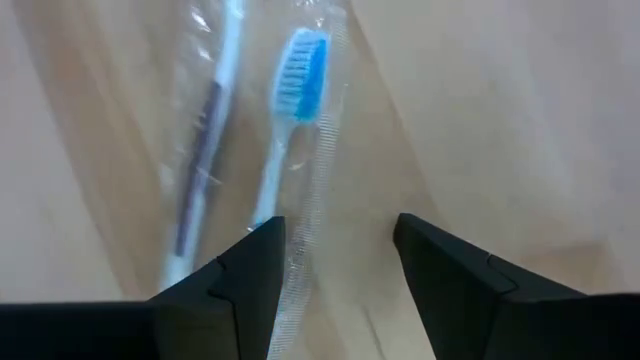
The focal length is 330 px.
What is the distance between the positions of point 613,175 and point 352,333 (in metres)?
0.090

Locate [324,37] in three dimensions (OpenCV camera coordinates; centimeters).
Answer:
(0.2, -4.4, 10.3)

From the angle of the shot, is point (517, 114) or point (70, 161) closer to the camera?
point (517, 114)

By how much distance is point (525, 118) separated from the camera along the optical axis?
9.5cm

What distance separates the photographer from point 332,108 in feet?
0.339

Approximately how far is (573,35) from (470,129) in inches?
1.50

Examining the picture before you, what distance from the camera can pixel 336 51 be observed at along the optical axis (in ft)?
0.337

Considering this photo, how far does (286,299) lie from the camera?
10.8 cm

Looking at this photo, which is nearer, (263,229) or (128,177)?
(263,229)

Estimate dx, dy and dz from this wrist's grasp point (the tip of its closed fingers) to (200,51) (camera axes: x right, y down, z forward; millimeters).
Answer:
(-50, -61, 1)

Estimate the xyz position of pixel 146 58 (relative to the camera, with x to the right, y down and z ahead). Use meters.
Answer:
(-0.060, -0.041, 0.113)

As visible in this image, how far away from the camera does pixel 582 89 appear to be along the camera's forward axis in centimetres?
9.2

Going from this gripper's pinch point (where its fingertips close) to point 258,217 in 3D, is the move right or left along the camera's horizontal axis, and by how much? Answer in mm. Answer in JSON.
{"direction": "left", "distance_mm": 30}

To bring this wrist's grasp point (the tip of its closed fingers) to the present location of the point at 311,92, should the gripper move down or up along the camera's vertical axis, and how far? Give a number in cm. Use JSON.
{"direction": "up", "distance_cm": 4.5}

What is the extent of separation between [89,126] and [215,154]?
1.99 inches

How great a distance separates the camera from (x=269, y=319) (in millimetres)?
83

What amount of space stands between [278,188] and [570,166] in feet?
0.286

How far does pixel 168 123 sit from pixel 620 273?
14.7cm

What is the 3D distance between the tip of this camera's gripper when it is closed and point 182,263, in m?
0.059

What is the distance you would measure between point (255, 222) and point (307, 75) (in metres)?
0.051

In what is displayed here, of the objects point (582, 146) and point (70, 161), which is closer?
point (582, 146)

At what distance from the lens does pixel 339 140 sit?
0.103m

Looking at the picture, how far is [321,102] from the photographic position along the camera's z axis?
10.4 centimetres

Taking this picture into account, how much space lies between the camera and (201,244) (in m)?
0.112

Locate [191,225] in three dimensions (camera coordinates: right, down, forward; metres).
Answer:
(-0.044, 0.017, 0.112)
